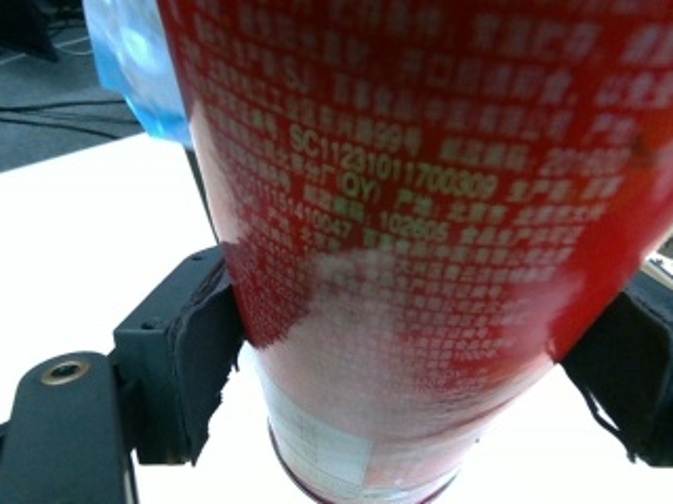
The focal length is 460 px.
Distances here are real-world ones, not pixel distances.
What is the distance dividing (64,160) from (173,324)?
1.668ft

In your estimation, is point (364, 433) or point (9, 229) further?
point (9, 229)

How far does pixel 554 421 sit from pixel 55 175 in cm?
51.8

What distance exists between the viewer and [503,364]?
0.206 ft

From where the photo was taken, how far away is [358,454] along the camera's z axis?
85mm

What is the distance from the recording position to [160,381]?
7.1cm

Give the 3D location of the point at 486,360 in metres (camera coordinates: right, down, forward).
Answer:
(0.020, 0.015, 0.061)

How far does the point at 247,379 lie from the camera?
1.156 feet

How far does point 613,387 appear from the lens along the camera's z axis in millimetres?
80

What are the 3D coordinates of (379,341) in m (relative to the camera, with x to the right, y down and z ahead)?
(0.006, 0.012, 0.059)

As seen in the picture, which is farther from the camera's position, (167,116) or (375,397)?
(167,116)

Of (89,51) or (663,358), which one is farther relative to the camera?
(89,51)

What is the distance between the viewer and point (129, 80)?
180 millimetres

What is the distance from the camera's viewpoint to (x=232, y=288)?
3.37 inches

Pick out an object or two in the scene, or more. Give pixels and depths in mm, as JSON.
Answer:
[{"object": "red can", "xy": [438, 211], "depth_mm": 43}]

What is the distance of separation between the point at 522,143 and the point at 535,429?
0.36 metres

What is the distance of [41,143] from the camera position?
144.2cm

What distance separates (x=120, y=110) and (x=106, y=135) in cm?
13.6
